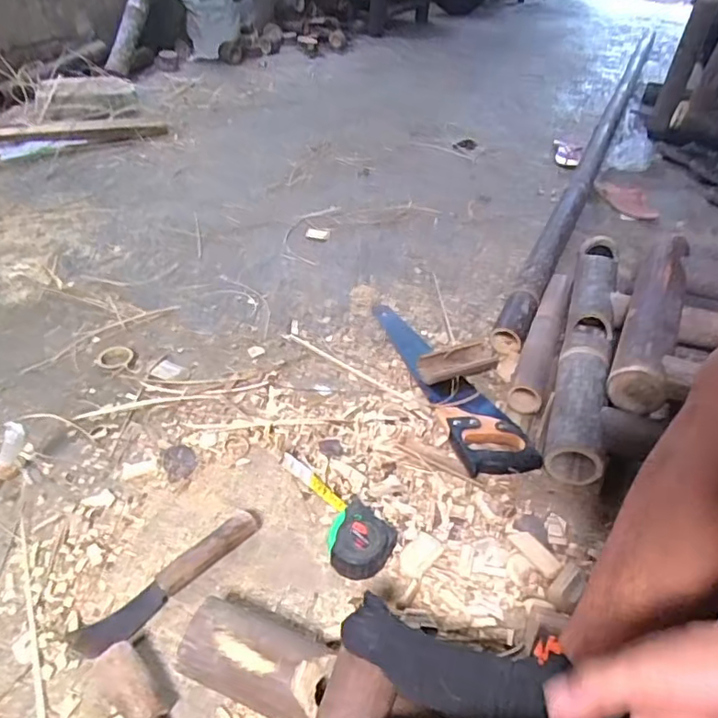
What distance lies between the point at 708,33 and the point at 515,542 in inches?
71.88

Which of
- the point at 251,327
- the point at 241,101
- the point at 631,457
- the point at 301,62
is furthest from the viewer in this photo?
the point at 301,62

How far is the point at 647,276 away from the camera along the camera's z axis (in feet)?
3.306

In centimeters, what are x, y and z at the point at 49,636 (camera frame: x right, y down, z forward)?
(-33.2, 29.8, 59.9)

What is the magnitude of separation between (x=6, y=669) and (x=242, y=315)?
635 mm

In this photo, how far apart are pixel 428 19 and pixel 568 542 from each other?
7.772ft

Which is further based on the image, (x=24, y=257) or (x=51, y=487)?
(x=24, y=257)

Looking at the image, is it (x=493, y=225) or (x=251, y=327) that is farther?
(x=493, y=225)

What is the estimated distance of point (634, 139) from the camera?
1.649 m

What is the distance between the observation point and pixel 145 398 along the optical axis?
0.870 m

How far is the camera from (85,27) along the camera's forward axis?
5.643 feet

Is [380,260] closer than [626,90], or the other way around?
[380,260]

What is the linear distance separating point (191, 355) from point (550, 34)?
93.15 inches

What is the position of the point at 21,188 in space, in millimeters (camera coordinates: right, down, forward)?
(-792, -401, 1313)

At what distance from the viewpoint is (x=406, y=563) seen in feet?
2.278

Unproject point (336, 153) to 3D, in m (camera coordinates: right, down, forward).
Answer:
(-0.062, -0.579, 1.571)

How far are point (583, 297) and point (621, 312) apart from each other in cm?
7.4

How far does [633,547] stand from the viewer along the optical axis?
46.1 cm

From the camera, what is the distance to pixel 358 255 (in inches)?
48.14

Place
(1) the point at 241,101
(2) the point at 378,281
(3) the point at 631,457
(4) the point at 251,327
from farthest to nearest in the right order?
(1) the point at 241,101, (2) the point at 378,281, (4) the point at 251,327, (3) the point at 631,457

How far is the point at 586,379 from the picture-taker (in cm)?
86.1

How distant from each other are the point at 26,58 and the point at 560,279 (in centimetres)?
158.7

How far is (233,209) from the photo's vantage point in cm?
131.9
